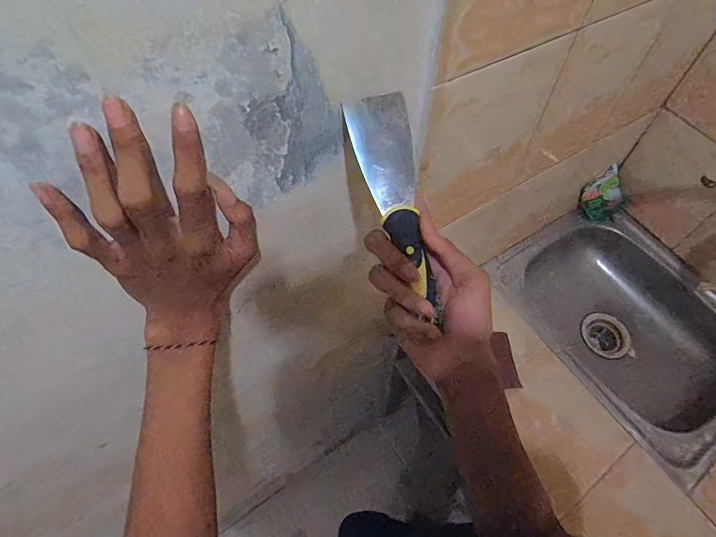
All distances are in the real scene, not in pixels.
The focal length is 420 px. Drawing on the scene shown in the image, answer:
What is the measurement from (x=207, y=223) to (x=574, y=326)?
82.8 cm

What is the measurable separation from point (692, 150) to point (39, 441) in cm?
101.4

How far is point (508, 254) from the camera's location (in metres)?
0.824

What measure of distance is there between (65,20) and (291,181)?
183 millimetres

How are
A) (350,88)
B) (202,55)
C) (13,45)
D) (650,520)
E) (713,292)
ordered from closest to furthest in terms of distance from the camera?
(13,45) < (202,55) < (350,88) < (650,520) < (713,292)

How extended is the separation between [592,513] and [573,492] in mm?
34

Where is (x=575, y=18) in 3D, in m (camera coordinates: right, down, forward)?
(0.218, -0.249, 0.394)

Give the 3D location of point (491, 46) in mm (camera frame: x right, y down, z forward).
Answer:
(121, -200, 364)

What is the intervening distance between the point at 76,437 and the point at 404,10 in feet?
1.496

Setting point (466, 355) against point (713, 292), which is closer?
point (466, 355)

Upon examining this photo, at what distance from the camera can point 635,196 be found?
32.97 inches

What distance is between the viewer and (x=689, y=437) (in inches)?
25.00

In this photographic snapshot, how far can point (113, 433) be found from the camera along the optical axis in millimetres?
435

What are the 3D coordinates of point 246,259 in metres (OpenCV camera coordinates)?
(-0.091, -0.008, 0.357)

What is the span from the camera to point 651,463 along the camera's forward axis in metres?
0.613

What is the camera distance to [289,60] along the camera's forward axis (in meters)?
0.280

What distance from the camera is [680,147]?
2.383 feet

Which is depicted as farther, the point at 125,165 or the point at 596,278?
the point at 596,278

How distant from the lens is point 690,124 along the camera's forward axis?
2.270ft

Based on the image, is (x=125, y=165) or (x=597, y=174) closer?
(x=125, y=165)

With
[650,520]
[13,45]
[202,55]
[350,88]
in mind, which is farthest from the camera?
[650,520]

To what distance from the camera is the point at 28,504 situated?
1.172ft

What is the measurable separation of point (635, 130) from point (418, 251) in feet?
2.373
